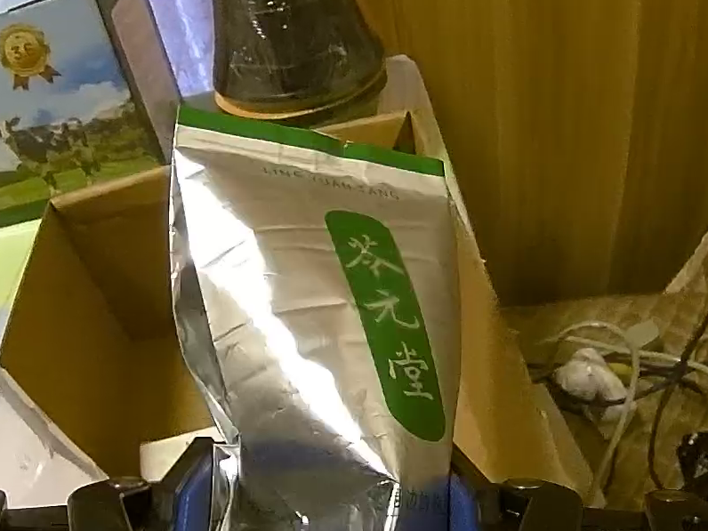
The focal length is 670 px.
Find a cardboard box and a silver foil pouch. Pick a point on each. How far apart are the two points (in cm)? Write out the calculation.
Cardboard box: at (90, 347), depth ≈ 37.0 cm
Silver foil pouch: at (312, 246), depth ≈ 13.0 cm
Gap in the image plane ≈ 13.9 cm
Depth gap = 37.0 - 13.0 = 24.0 cm
Distance = sqrt(gap in the image plane^2 + depth gap^2) = sqrt(13.9^2 + 24.0^2) = 27.7 cm
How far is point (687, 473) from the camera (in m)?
0.599
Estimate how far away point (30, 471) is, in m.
0.165
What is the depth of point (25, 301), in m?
0.307
